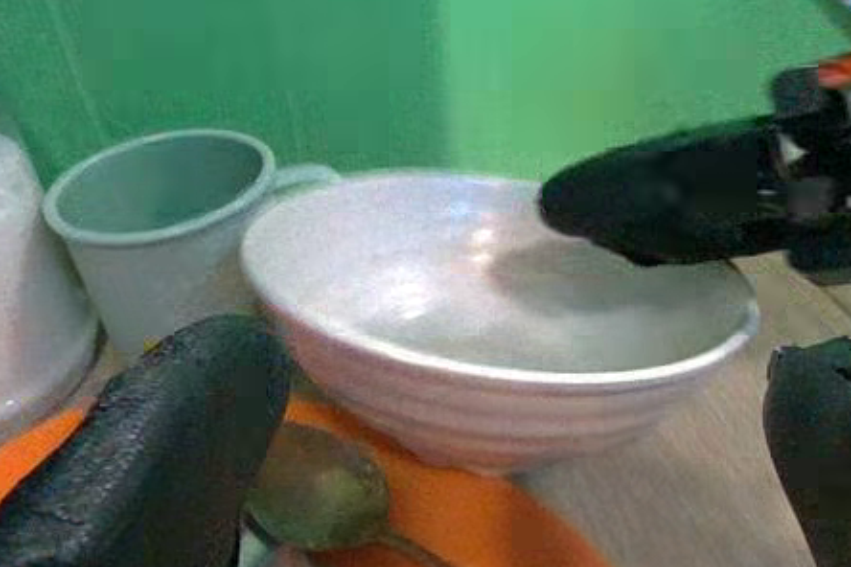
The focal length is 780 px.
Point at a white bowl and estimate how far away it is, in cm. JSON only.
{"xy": [508, 347], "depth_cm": 29.2}
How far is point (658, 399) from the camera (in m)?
0.190
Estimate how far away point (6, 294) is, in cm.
28.0
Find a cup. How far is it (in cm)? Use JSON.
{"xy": [150, 213], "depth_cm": 32.2}
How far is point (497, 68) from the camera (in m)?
0.379
